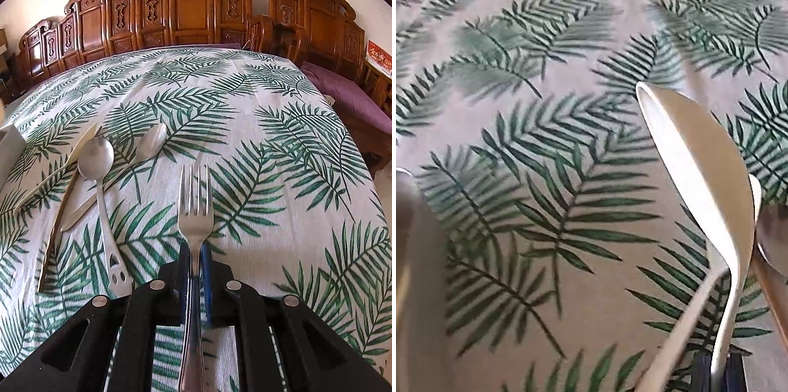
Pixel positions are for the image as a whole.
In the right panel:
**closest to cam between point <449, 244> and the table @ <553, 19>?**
Point <449, 244>

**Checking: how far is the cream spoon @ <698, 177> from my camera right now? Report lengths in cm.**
Roughly 13.4 cm

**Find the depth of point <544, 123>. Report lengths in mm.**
Roughly 322 mm

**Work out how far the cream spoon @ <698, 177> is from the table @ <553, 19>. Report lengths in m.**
Roughly 0.354 m

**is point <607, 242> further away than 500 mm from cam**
No

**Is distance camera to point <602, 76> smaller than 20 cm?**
No

